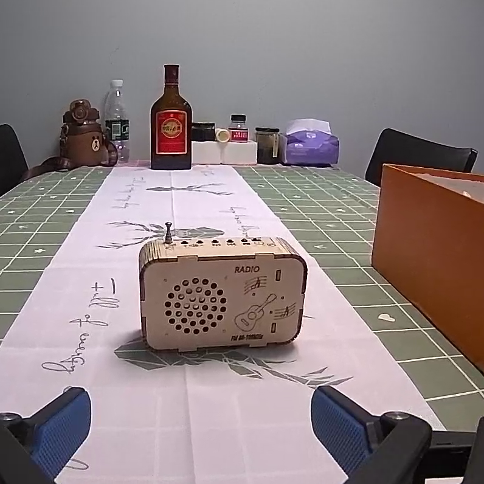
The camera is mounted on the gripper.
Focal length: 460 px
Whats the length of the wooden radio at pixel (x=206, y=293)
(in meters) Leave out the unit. 0.114
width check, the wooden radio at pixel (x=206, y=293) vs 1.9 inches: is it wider Yes
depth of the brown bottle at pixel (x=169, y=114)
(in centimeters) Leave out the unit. 100.0
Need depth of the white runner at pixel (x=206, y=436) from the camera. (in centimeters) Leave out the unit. 24.5
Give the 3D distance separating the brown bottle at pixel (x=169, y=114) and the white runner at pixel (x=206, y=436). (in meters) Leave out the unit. 0.898
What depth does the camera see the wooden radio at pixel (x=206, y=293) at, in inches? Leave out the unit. 12.1
